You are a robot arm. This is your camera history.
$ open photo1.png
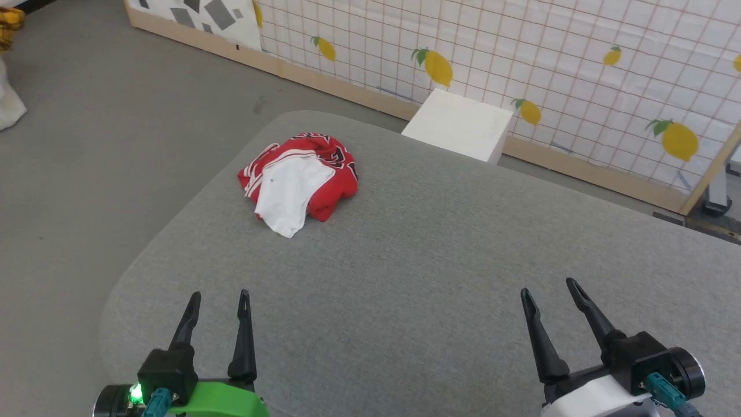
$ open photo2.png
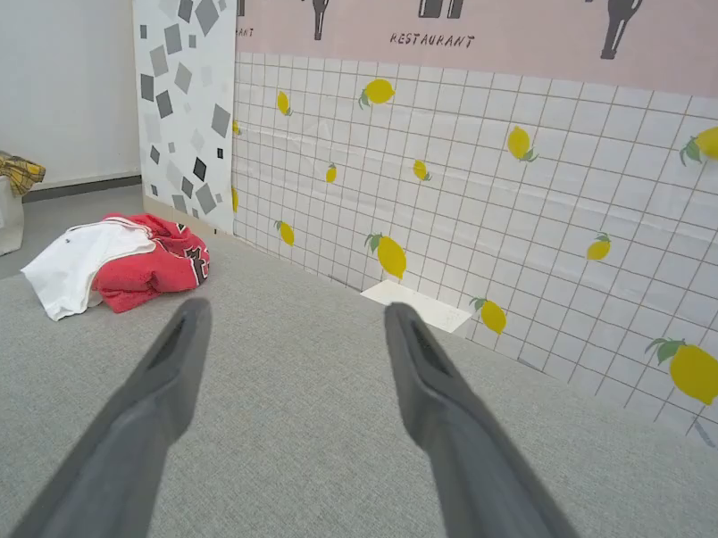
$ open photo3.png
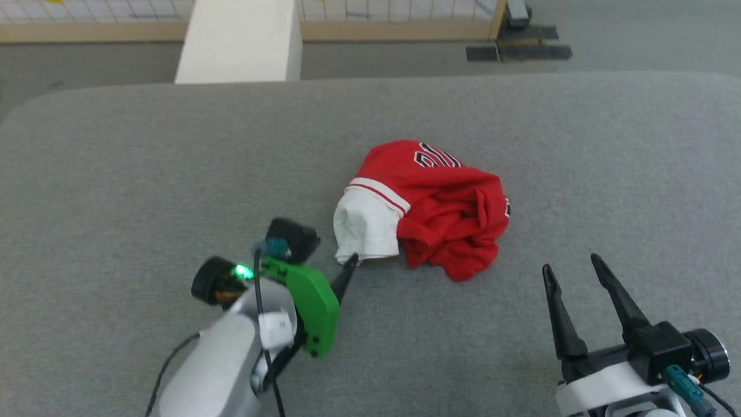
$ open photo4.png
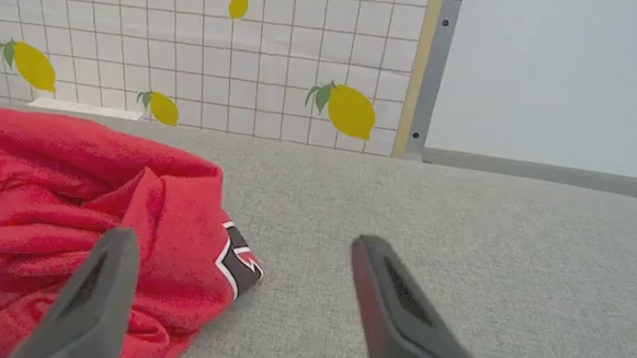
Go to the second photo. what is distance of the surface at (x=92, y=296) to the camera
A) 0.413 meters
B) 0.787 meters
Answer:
A
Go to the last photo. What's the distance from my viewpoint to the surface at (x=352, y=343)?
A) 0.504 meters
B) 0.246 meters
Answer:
B
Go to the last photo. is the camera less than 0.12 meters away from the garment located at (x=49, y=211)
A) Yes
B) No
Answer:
B
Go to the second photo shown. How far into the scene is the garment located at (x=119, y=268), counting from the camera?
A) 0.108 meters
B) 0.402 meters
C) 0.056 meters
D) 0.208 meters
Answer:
B
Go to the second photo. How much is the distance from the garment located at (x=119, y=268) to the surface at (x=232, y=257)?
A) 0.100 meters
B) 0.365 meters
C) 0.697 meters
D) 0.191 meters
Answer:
D
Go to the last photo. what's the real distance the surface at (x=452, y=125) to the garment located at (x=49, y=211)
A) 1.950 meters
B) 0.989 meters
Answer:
B
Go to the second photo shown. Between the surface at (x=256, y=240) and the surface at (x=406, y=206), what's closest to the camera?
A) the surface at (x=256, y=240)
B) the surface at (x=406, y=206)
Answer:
B
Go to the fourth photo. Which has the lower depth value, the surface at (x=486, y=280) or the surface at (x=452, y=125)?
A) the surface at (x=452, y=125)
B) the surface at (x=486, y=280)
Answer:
B
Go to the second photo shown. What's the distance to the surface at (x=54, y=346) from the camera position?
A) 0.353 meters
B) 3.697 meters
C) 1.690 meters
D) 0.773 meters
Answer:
A
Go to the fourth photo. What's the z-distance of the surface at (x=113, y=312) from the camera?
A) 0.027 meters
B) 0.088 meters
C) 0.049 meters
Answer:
B
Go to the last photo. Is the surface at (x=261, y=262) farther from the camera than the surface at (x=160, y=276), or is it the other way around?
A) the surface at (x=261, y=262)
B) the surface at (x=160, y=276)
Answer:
A
